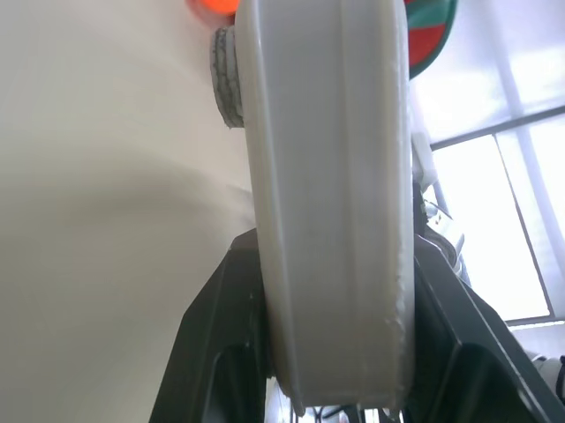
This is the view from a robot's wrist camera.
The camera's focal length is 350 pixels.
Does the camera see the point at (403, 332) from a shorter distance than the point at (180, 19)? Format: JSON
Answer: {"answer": true}
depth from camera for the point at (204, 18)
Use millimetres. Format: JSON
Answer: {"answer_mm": 270}
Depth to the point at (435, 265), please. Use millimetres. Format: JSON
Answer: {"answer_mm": 67}
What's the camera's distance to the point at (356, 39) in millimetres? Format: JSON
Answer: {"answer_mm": 57}
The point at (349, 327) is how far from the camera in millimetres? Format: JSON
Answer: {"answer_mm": 61}
